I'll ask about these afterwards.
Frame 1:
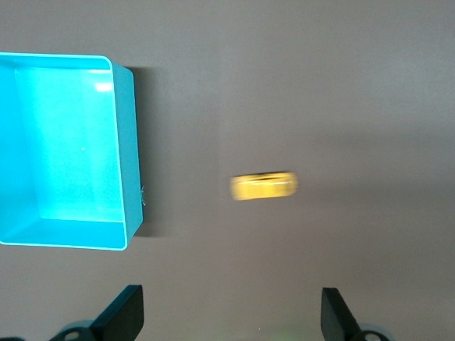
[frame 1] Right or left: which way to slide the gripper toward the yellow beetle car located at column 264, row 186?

right

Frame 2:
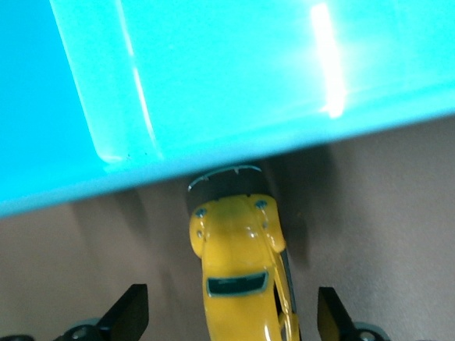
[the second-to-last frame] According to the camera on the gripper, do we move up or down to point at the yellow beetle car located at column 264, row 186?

up

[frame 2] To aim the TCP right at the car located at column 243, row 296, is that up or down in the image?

up

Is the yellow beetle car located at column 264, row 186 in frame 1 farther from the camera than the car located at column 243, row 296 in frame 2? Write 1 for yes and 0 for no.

1

